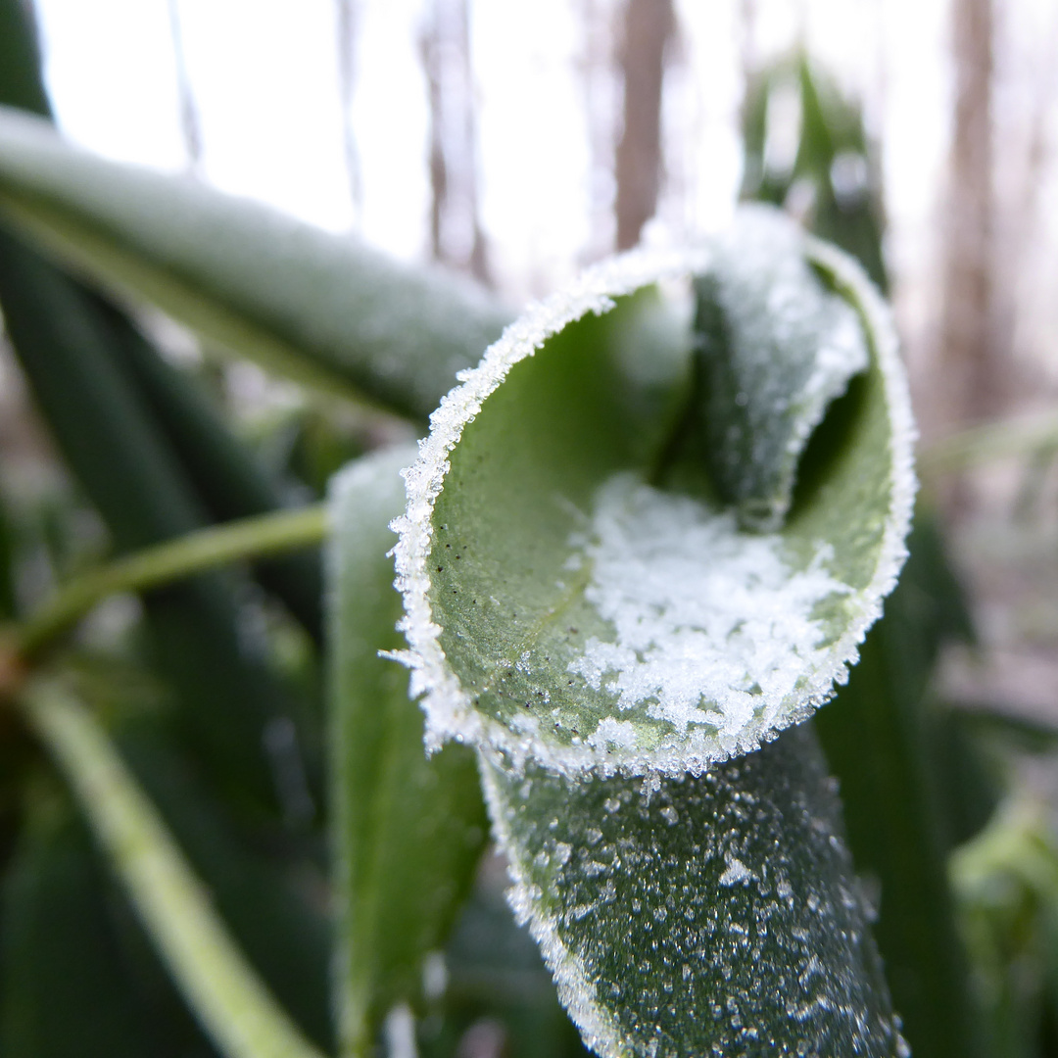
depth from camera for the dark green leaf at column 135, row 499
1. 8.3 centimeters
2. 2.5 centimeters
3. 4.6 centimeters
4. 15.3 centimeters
1.
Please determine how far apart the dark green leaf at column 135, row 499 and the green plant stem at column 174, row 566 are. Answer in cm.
1.6 centimeters
